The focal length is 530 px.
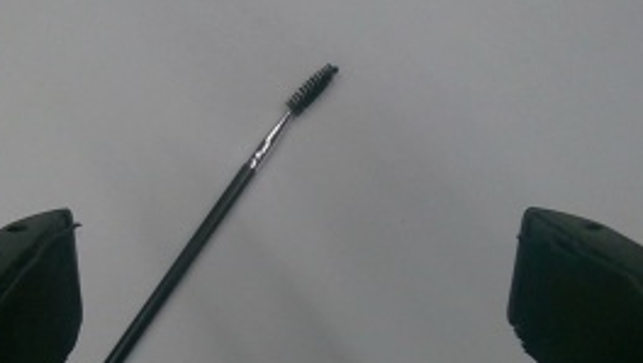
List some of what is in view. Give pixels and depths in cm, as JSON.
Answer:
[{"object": "slim black brush", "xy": [203, 237], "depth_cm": 20.1}]

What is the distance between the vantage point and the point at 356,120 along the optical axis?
8.98 inches

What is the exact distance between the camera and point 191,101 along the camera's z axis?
217mm

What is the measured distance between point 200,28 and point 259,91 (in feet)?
0.13

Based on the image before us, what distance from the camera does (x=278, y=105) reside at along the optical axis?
0.22 m

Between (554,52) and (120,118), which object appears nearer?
(120,118)

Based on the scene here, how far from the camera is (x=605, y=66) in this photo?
10.11 inches

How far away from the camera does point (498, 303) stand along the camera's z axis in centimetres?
21.6

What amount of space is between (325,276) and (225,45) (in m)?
0.11

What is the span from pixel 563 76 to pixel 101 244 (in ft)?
0.69

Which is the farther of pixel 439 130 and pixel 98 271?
pixel 439 130

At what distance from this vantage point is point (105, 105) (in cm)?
21.0

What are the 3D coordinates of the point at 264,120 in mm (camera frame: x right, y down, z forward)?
(-24, -25, 221)

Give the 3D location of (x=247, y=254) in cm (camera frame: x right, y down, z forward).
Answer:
(-2.9, 2.8, 20.4)

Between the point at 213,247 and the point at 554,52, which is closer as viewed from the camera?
the point at 213,247

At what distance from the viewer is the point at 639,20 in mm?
267

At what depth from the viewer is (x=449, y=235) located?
22.1 cm

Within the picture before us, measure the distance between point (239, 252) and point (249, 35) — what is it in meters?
0.10
